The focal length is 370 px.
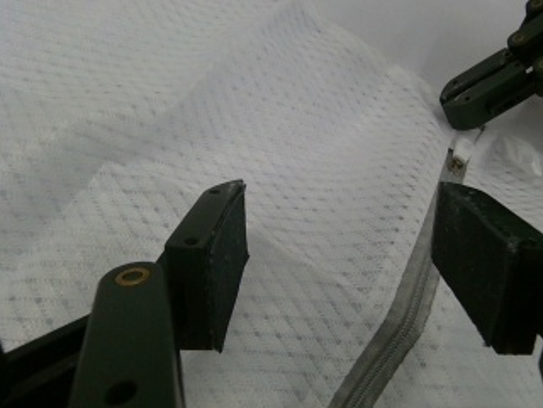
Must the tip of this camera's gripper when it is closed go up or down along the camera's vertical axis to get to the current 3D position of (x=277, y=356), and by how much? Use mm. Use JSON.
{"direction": "down", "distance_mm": 49}

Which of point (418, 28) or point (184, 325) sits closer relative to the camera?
point (184, 325)

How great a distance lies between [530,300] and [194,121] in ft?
0.476

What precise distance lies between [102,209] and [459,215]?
0.403 ft

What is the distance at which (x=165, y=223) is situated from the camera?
0.474 feet

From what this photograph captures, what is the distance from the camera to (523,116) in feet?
0.745

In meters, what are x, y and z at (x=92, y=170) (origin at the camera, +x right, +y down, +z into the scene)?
(-0.070, -0.013, 0.149)

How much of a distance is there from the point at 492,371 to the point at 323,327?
7.8cm

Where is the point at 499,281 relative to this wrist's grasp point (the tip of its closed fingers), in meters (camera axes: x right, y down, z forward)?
(0.026, 0.009, -0.040)

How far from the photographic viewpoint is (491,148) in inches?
8.13

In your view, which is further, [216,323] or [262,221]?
[262,221]

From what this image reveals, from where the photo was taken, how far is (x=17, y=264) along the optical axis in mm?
132

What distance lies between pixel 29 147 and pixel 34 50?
0.175 ft

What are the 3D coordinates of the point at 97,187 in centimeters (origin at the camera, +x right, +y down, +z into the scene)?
(-6.6, -0.6, 14.7)

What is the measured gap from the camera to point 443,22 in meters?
0.250

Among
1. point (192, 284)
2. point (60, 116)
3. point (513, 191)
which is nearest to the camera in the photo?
point (192, 284)

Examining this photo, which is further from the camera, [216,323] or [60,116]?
[60,116]

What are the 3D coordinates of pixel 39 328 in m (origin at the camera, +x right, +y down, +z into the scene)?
(-0.071, 0.039, 0.120)

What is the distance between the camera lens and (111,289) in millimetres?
69

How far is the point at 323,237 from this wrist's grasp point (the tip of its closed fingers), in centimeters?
5.0

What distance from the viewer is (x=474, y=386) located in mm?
146

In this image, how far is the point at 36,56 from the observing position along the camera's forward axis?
0.168m

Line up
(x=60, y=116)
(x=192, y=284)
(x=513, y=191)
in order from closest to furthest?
(x=192, y=284) < (x=60, y=116) < (x=513, y=191)

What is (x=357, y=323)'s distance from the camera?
14.5 cm

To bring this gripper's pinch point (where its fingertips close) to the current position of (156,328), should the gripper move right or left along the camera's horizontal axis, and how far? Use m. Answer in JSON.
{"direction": "left", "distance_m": 0.038}

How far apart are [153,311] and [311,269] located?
0.097 metres

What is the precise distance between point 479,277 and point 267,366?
0.084m
